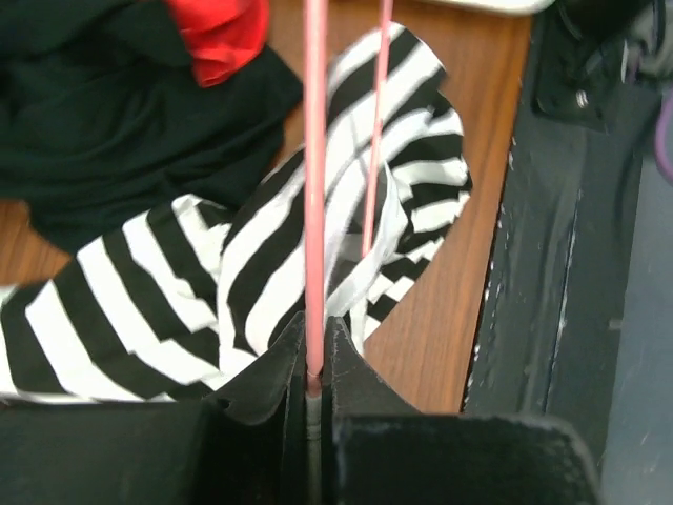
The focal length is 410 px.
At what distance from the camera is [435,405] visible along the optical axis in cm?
30.0

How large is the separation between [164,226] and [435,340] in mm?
208

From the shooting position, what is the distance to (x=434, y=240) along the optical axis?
0.30m

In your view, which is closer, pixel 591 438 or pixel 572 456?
pixel 572 456

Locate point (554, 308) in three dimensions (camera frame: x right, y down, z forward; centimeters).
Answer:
(16.4, 4.1, 31.5)

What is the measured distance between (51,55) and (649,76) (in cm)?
45.4

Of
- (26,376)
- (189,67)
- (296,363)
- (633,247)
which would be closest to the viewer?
(296,363)

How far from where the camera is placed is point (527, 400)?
30.3 cm

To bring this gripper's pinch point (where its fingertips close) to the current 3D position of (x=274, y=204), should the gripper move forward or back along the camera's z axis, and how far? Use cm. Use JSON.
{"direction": "forward", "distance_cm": 8.0}

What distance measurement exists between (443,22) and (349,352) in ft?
1.13

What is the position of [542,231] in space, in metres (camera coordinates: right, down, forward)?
(0.158, -0.019, 0.325)

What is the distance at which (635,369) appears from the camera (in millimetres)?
311

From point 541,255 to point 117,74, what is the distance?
0.33 meters

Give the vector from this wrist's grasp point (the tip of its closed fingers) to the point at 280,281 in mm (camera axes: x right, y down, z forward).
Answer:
(-24, -11, 61)

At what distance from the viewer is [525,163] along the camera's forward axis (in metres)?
0.33

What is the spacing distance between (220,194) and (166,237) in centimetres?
4.6

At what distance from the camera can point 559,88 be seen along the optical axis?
1.122 feet

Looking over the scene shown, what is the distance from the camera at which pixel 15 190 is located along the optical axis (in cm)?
25.1

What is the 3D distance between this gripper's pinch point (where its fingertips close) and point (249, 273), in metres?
0.08

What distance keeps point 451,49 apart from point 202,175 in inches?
9.15

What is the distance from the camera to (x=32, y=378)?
236 millimetres

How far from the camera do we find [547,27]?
35.3 centimetres

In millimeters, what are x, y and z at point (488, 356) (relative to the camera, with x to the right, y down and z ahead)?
(109, 75, 307)

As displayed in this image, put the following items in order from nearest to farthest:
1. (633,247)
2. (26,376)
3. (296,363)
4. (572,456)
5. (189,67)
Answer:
(572,456) < (296,363) < (26,376) < (189,67) < (633,247)

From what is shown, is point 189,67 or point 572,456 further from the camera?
point 189,67

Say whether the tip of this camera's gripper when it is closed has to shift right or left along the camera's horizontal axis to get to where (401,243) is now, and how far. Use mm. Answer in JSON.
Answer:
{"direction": "right", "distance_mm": 49}

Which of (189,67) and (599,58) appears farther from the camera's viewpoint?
(599,58)
